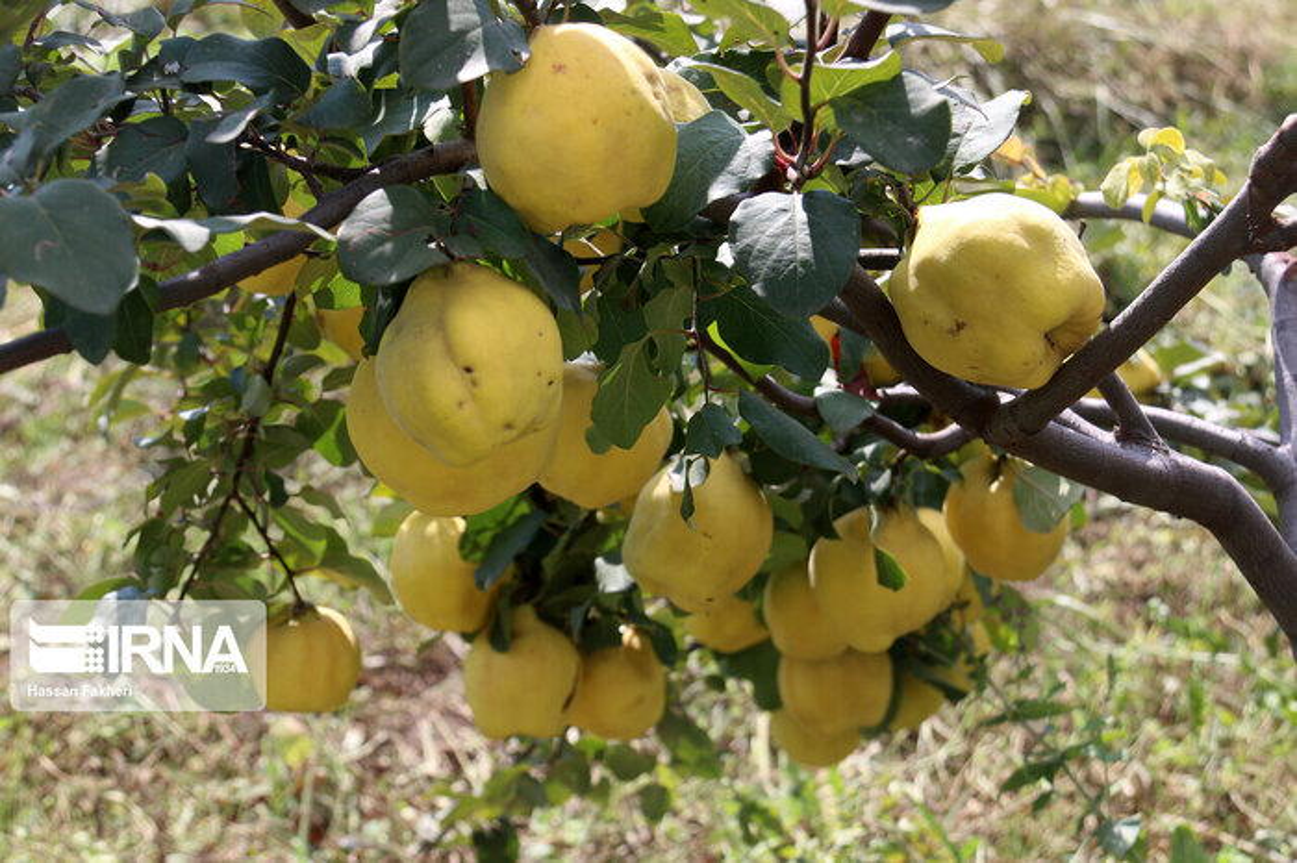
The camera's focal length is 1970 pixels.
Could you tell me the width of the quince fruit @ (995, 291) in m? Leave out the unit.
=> 0.082
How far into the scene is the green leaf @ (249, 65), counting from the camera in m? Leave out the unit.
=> 0.891
